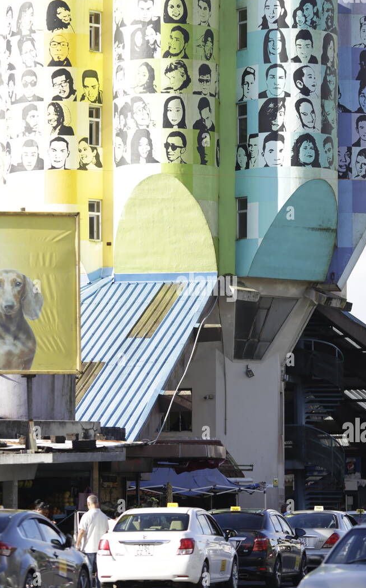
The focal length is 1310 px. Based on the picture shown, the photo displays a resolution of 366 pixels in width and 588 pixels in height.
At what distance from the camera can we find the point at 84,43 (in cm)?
4944

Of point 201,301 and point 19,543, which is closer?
point 19,543

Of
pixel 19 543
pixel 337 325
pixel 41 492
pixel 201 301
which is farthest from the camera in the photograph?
pixel 337 325

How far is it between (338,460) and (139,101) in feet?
55.0

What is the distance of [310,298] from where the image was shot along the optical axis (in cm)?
4977

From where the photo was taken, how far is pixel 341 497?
174ft

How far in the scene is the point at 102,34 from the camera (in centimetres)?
5012

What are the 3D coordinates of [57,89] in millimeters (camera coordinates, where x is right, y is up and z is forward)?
(-4616, 7543, 48644)

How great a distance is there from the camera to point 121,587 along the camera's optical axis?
70.9 feet

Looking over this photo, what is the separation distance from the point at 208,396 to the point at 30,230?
62.7 ft

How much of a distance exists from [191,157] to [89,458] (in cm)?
1825

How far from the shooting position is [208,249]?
4652cm

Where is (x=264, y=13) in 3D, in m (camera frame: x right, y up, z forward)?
(2.95, 10.19, 47.80)

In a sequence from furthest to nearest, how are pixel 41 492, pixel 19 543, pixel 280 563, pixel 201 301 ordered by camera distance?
1. pixel 201 301
2. pixel 41 492
3. pixel 280 563
4. pixel 19 543

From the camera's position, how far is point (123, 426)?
39.3 metres

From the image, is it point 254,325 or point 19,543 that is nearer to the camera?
point 19,543

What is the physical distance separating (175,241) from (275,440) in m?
9.15

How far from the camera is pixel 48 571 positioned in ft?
57.8

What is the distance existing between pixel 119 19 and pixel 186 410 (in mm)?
14532

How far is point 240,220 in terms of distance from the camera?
157 feet

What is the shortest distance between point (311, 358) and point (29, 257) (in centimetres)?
2451

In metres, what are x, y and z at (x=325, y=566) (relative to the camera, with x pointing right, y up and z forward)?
(1.52, -2.91, 13.95)
